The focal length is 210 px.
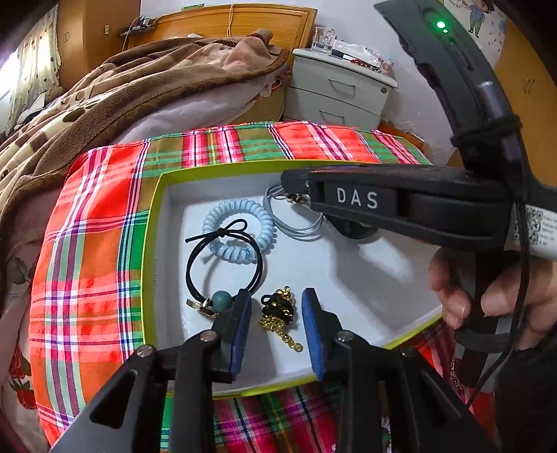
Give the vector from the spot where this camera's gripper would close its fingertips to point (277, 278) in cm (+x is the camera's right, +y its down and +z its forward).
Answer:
(0.1, -0.9, 1.2)

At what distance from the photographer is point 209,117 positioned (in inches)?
16.65

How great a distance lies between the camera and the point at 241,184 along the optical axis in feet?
0.562

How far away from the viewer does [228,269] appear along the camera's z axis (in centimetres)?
14.1

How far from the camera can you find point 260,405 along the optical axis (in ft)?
0.315

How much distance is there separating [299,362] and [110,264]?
0.493 feet

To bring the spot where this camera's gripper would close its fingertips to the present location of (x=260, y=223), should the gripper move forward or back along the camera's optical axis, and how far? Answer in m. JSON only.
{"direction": "forward", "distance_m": 0.033}

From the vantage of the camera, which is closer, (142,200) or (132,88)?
(142,200)

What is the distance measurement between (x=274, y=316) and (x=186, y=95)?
1.535 ft

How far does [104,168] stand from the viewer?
0.174m

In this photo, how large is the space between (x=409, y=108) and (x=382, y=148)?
1054 mm

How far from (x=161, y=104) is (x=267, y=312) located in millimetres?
435

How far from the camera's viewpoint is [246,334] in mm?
99

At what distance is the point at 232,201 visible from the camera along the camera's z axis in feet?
0.545

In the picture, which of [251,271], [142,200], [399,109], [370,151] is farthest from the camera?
[399,109]

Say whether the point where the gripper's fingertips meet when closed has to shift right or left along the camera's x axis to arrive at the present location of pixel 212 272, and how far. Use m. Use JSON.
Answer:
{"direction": "left", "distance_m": 0.042}

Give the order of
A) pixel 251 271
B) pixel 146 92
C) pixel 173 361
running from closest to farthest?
1. pixel 173 361
2. pixel 251 271
3. pixel 146 92

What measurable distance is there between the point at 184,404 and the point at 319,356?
5.1cm

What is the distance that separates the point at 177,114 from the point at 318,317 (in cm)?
44.5

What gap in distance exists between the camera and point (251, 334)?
0.119m

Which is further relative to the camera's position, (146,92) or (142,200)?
(146,92)

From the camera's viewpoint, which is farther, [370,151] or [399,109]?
[399,109]

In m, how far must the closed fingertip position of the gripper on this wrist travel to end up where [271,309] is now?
0.014

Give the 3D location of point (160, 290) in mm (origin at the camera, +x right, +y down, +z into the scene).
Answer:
(-69, 30, 113)

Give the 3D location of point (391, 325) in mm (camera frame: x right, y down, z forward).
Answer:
(86, 63, 132)

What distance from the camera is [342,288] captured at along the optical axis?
0.144 meters

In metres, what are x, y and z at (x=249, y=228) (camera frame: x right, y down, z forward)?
(-0.020, -0.008, 0.161)
